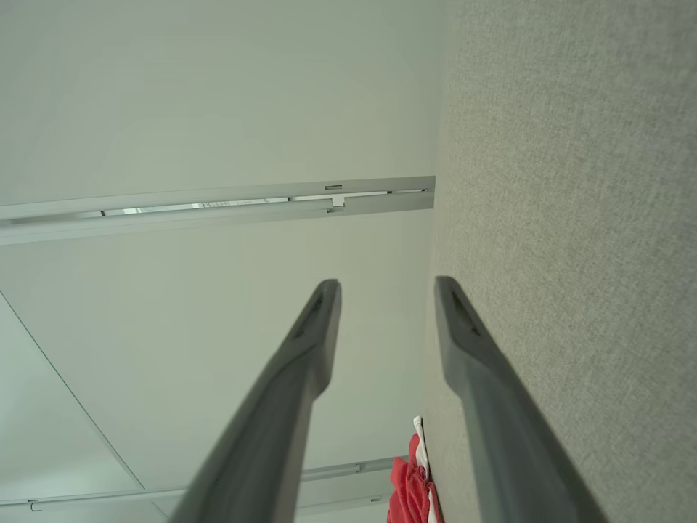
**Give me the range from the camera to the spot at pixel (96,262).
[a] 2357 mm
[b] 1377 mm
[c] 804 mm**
c

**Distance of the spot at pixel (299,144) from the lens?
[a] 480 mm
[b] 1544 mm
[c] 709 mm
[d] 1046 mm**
c

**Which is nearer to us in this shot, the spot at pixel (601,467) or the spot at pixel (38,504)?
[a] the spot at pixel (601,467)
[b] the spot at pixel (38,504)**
a

